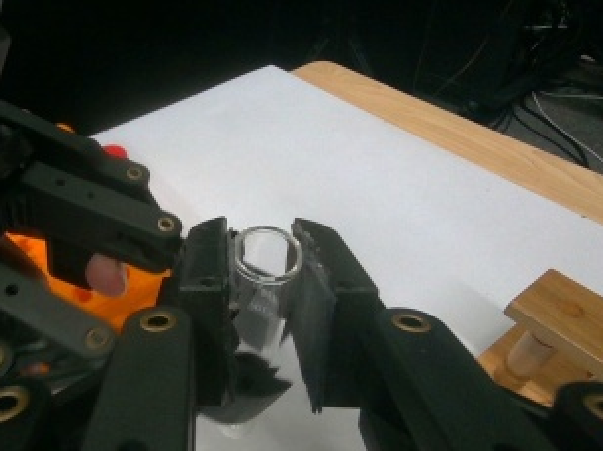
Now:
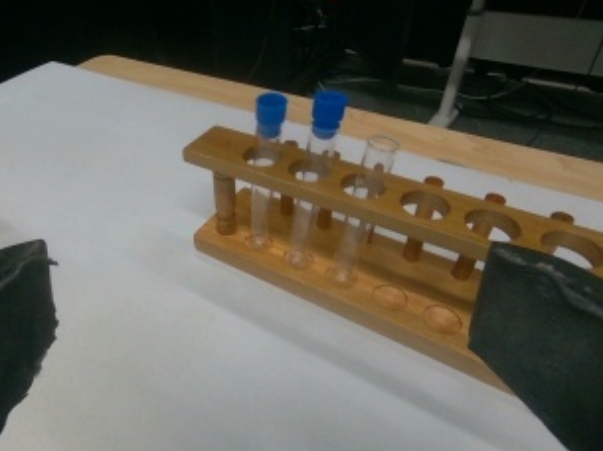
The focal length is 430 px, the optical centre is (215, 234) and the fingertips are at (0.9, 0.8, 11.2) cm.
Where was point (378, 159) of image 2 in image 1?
out of view
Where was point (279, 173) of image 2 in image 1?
out of view
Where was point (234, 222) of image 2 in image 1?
[529, 381]
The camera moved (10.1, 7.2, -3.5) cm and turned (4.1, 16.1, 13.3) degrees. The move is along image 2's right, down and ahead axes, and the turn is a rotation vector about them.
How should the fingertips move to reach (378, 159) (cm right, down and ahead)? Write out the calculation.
Same point in image 1: out of view, so can't triangulate
Estimated depth ≈ 20.7 cm
Right of the camera = (x - centre x) * depth / focal length = (378 - 215) * 20.7 / 430 = 7.8 cm
Down from the camera = (y - centre y) * depth / focal length = (159 - 234) * 20.7 / 430 = -3.6 cm
Offset = (right, down, depth) - fingertips = (7.8, -3.6, 20.7) - (0.9, 0.8, 11.2) = (6.9, -4.4, 9.5) cm
Between the fingers? no
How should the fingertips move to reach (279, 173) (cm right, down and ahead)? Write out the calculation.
Same point in image 1: out of view, so can't triangulate
Estimated depth ≈ 23.3 cm
Right of the camera = (x - centre x) * depth / focal length = (279 - 215) * 23.3 / 430 = 3.5 cm
Down from the camera = (y - centre y) * depth / focal length = (173 - 234) * 23.3 / 430 = -3.3 cm
Offset = (right, down, depth) - fingertips = (3.5, -3.3, 23.3) - (0.9, 0.8, 11.2) = (2.6, -4.1, 12.1) cm
Between the fingers? no
